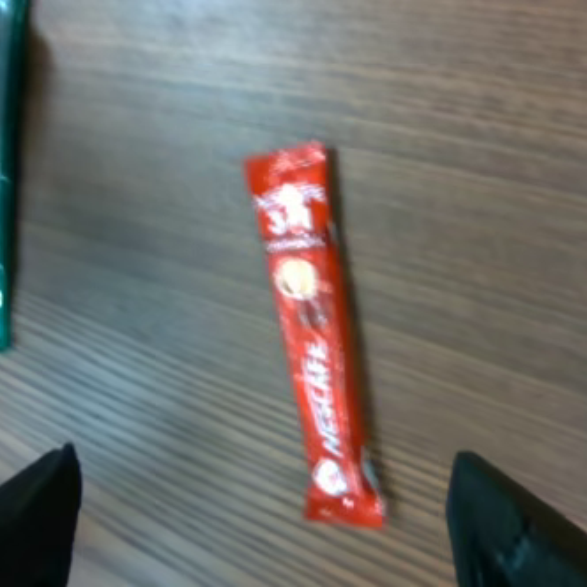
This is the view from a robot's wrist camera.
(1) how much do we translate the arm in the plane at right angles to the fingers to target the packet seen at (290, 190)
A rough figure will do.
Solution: right: 10 millimetres; up: 7 millimetres
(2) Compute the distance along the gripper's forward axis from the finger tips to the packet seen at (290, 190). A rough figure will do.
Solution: about 141 millimetres
